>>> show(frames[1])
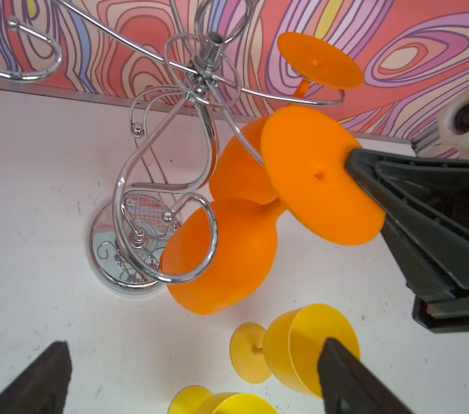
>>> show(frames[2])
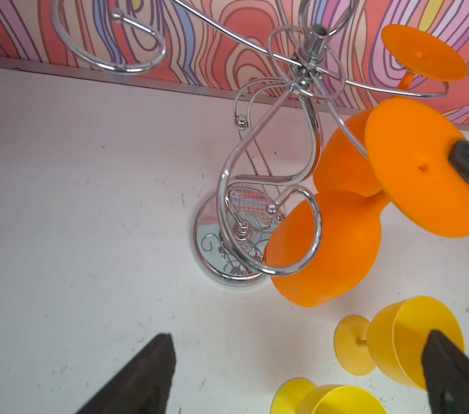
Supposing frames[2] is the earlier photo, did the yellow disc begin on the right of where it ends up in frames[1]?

yes

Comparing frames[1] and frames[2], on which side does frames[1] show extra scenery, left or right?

right

